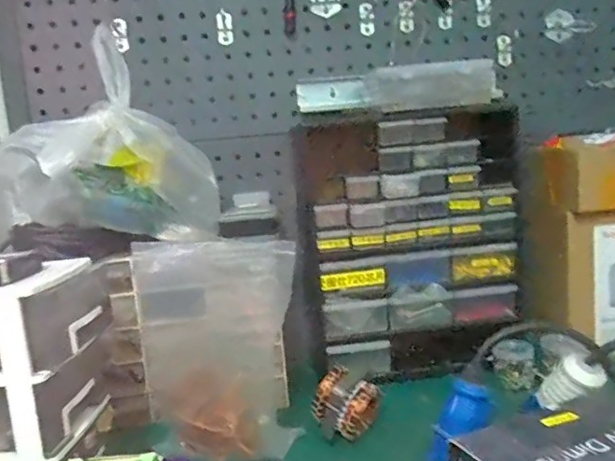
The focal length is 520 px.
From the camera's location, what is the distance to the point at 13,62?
3.081 ft

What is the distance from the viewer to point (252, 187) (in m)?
1.026

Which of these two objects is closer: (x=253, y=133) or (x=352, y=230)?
(x=352, y=230)

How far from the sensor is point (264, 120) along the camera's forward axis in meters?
1.001

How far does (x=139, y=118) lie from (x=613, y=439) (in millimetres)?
725

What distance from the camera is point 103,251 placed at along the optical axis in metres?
0.794

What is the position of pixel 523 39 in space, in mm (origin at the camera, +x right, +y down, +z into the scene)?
(426, -377, 1037)

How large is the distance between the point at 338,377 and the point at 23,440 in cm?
40.1

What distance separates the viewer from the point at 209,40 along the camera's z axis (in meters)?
0.971

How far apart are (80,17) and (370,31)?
1.751 feet

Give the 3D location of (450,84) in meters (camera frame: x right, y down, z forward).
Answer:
(0.228, -0.233, 0.836)

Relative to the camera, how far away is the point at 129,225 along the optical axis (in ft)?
2.544

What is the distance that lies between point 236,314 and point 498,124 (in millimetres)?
539

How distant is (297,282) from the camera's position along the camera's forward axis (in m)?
0.879

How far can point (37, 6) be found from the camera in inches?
36.58

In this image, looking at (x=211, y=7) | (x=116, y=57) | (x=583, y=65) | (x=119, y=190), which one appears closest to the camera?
(x=119, y=190)

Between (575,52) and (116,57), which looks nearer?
(116,57)

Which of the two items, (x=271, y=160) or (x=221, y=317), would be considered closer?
(x=221, y=317)

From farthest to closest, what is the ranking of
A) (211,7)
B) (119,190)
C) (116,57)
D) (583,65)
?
(583,65)
(211,7)
(116,57)
(119,190)

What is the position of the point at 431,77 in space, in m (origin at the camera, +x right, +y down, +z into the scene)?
(0.196, -0.241, 0.827)

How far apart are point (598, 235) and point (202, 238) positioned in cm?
67.7

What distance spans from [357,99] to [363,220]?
23.8 centimetres

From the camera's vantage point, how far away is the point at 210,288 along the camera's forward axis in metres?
0.799
